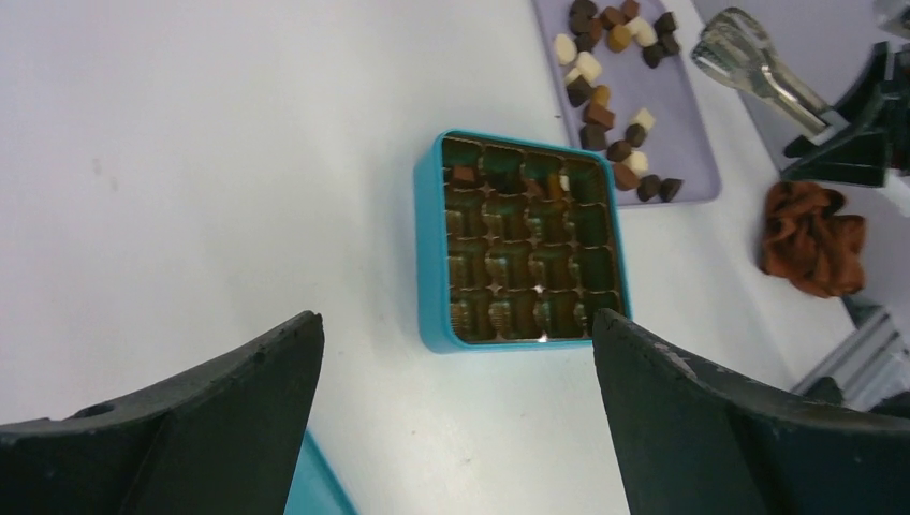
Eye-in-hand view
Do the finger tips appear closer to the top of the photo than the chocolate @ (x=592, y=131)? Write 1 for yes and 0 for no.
0
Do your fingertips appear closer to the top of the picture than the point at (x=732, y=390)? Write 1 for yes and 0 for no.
1
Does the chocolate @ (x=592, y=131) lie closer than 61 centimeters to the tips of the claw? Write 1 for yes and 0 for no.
1
